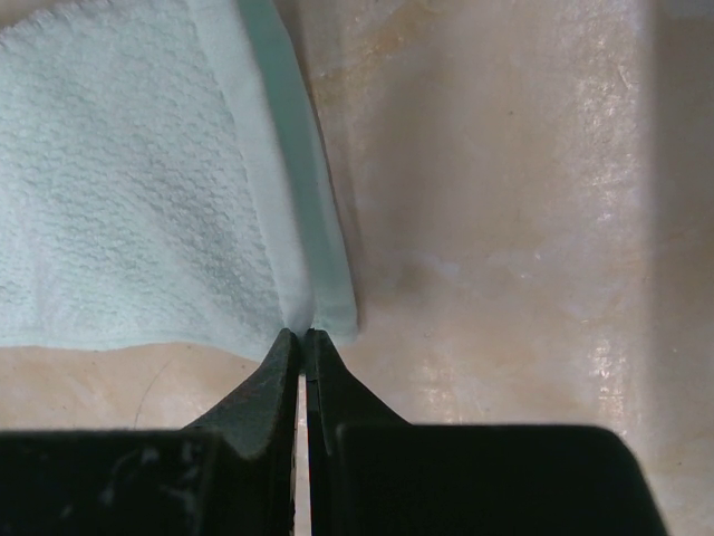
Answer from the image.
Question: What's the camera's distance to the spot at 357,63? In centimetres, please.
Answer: Roughly 12.7 centimetres.

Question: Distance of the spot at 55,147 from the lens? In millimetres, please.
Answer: Estimated at 147 millimetres.

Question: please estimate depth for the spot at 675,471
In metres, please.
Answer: I'd estimate 0.175 metres.

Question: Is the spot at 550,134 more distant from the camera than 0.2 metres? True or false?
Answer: False

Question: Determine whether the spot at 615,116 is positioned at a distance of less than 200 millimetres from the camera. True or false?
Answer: True

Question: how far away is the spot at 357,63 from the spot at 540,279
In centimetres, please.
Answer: That's roughly 8.2 centimetres.

